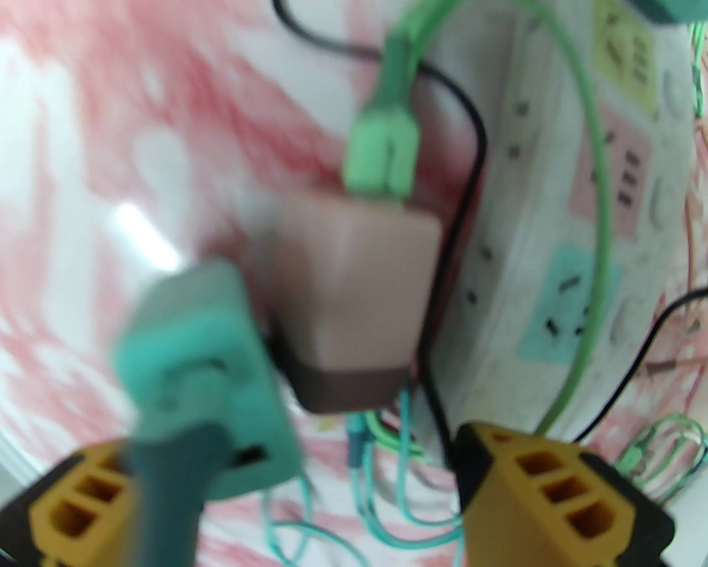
Where along the depth axis is the white power strip at pixel 531,233, counting from the camera? Report lengths in millimeters.
80 mm
pixel 414,474 further from lens than the teal plug at pixel 199,360
yep
Which one is more distant from the lens: pixel 358,449 or the pink plug at pixel 354,300?
pixel 358,449
